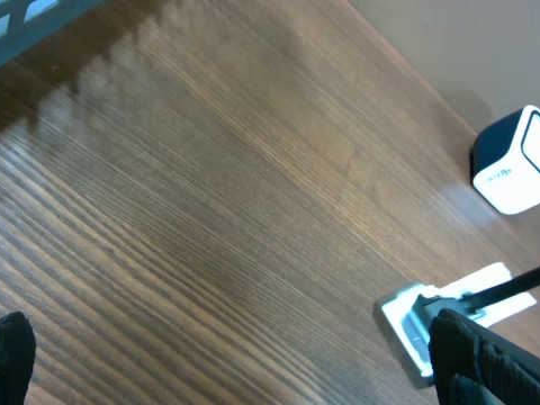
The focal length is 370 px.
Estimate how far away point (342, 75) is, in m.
0.426
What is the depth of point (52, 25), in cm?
22.0
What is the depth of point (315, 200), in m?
0.306
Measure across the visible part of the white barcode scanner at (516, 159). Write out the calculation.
Physical span ≈ 12.3 cm
Edge pixels: (498, 122), (538, 203)
Span in pixels = √((538 − 498)² + (203 − 122)²) = 90 px
